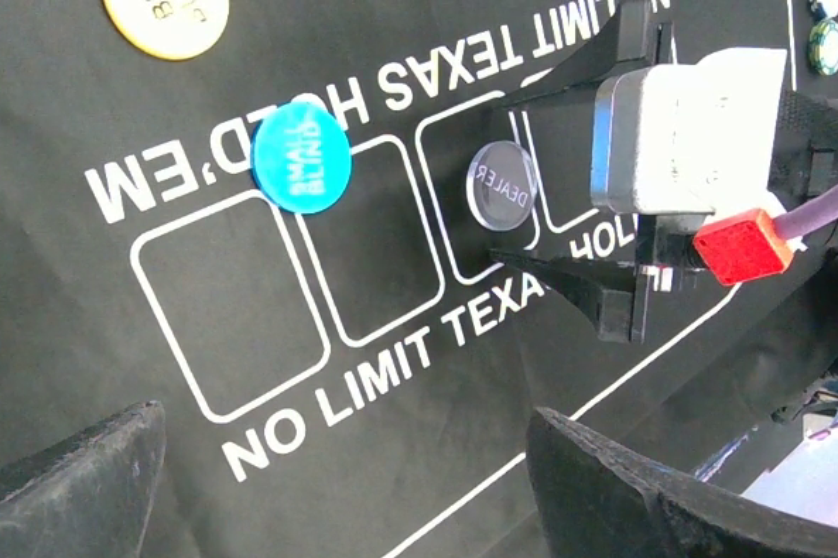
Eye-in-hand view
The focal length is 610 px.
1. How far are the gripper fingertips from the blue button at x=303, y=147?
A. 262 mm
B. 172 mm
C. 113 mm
B
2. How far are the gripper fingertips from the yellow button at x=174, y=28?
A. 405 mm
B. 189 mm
B
